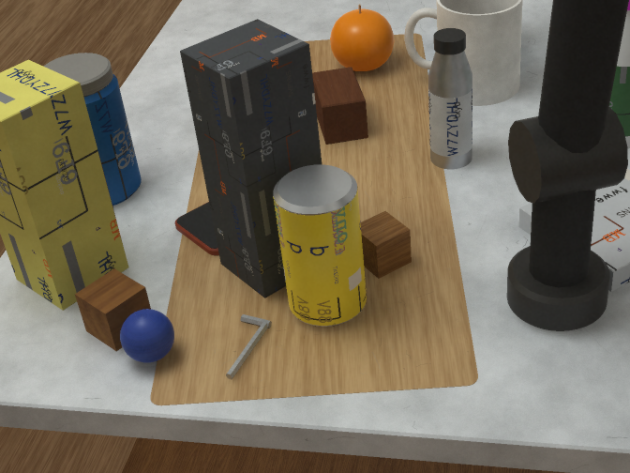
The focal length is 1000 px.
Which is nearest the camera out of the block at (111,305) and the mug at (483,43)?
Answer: When the block at (111,305) and the mug at (483,43) are compared by distance to the camera, the closer is the block.
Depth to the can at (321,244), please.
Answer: Seen from the camera, the can at (321,244) lies at a depth of 769 mm.
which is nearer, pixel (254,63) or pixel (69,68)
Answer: Of pixel (254,63) and pixel (69,68), the camera is closer to pixel (254,63).
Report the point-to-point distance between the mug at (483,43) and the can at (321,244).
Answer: From the mug at (483,43) to the can at (321,244) it is 386 mm.
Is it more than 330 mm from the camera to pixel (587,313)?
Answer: yes
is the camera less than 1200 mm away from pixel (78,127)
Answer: yes
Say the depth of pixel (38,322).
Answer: Judging by eye, pixel (38,322) is 867 mm from the camera.
